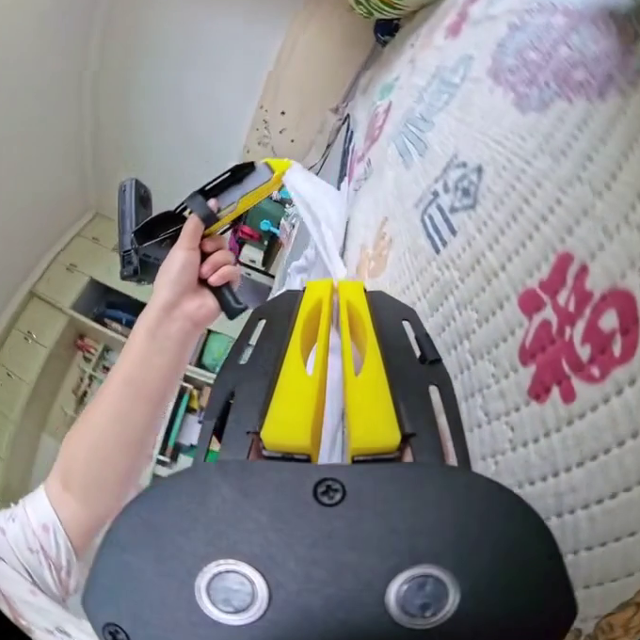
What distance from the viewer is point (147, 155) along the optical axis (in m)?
2.532

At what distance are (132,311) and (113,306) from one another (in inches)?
12.77

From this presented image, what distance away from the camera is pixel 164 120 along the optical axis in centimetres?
217.5

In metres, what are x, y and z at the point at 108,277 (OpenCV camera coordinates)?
(-3.112, -0.538, 3.116)

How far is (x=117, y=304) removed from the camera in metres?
3.264

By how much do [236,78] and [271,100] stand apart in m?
0.472

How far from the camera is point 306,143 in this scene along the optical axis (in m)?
2.256

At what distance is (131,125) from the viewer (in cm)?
216.5

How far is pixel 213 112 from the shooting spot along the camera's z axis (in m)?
2.135

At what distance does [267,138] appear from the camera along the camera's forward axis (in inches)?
89.53

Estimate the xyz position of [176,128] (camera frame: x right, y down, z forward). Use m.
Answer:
(-1.699, -2.154, 2.267)

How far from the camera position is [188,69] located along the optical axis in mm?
1703

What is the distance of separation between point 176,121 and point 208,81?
2.103ft

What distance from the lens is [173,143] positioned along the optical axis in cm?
242.0

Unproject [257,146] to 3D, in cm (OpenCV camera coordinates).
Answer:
(-67.7, -180.8, 235.3)

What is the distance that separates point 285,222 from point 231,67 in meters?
1.736

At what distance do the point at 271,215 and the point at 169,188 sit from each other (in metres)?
1.612

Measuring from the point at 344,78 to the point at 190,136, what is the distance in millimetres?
1843
